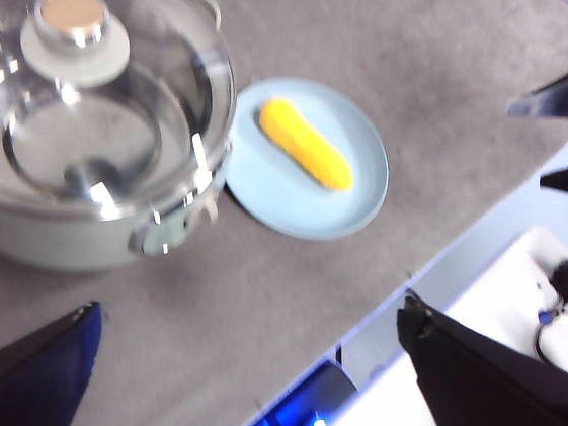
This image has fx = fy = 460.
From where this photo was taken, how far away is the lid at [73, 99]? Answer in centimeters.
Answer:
44.6cm
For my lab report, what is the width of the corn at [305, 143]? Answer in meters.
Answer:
0.041m
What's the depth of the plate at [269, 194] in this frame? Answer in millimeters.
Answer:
498mm
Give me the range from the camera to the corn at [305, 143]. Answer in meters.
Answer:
0.505m
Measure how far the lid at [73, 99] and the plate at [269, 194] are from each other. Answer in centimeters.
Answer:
21.8cm
